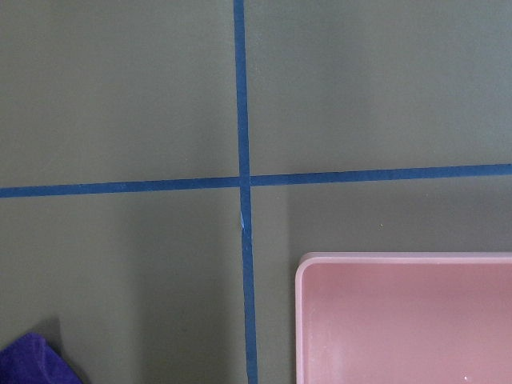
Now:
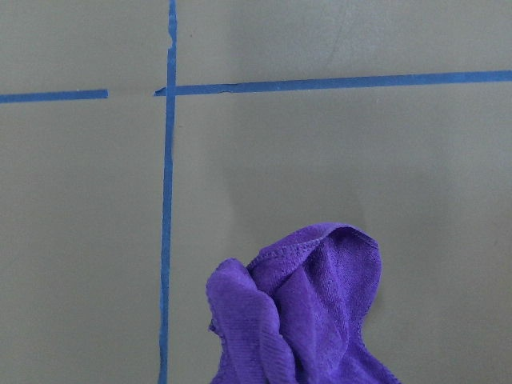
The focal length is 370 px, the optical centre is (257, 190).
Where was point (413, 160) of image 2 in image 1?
[80, 266]
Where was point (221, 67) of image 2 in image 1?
out of view
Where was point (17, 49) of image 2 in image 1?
out of view
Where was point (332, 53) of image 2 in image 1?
[6, 162]
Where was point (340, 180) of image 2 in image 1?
[16, 287]
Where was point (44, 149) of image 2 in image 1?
out of view
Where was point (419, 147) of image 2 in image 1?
[86, 254]
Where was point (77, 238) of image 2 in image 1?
out of view
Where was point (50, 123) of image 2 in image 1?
out of view
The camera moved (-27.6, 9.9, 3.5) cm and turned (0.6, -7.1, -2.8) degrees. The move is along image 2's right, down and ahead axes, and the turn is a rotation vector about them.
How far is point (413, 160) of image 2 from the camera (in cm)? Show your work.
Same point in image 1: (80, 266)
Lens distortion: small
With the camera's turn undone = (80, 266) rotated by (-0.6, 7.1, 2.8) degrees = (130, 259)
Shift in x = 130 - 413 = -283 px
Pixels from centre = 130 - 257 = -127 px
Depth = (focal length × move right - pixels from centre × move ahead) / shift = (370 × (-27.6) - (-127) × 3.5) / (-283) = (-10212 - (-444.5)) / (-283) = -9767.5 / (-283) = 34.5 cm
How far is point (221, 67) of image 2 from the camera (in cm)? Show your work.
Same point in image 1: out of view, so can't triangulate
Depth by eye ≈ 38.1 cm
